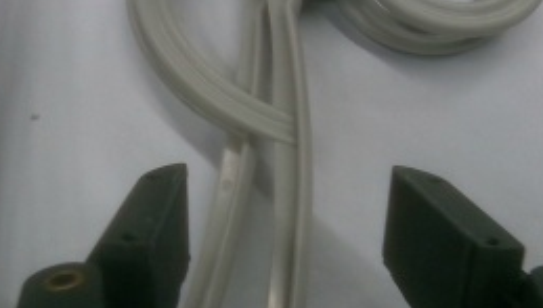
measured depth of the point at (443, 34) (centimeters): 15.2
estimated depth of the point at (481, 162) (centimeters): 14.3
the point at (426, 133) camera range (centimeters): 14.7
